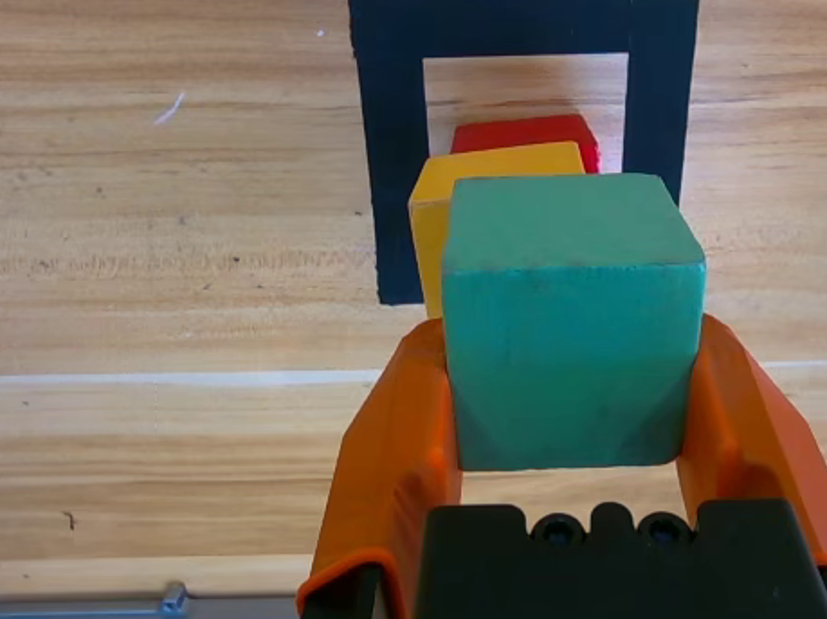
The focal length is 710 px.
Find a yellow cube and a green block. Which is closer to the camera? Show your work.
Yellow cube: pixel (550, 159), depth ≈ 17.3 cm
Green block: pixel (570, 272), depth ≈ 10.2 cm
Depths: 10.2 < 17.3
Closer to the camera: green block
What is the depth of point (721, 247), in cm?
24.3
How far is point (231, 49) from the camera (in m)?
0.211
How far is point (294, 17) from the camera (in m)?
0.207
